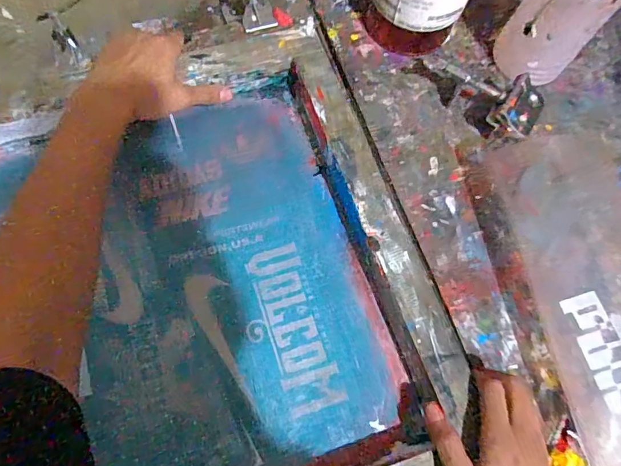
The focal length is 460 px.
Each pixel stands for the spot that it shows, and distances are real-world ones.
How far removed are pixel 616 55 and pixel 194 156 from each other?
0.53 metres

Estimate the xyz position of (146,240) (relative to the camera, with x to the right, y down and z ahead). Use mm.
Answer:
(-162, 7, 441)

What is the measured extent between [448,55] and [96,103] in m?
0.40

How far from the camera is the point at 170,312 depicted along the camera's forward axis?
1.410 ft

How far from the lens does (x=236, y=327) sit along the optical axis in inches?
17.05

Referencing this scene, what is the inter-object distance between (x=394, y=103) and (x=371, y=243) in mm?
190

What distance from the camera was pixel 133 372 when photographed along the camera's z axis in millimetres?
402

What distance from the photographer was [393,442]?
412 millimetres

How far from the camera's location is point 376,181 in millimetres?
451

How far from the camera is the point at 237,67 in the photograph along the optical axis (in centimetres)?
48.9

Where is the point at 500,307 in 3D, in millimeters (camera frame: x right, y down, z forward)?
(187, 74, 463)

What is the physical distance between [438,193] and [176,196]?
0.28 metres

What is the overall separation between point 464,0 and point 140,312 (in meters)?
0.46

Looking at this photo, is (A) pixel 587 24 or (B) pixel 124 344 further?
(A) pixel 587 24

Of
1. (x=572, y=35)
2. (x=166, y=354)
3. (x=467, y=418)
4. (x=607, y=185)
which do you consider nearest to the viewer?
(x=467, y=418)

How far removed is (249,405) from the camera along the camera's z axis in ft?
1.35

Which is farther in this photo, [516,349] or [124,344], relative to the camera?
[516,349]

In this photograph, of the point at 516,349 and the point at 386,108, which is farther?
the point at 386,108

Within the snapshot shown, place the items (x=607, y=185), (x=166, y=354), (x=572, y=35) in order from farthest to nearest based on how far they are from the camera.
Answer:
(x=607, y=185)
(x=572, y=35)
(x=166, y=354)

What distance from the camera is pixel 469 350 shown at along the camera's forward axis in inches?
17.64

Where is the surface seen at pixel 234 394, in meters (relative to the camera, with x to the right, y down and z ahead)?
(-0.070, 0.147, 0.414)

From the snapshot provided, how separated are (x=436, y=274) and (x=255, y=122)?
0.26 metres

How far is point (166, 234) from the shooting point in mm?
449
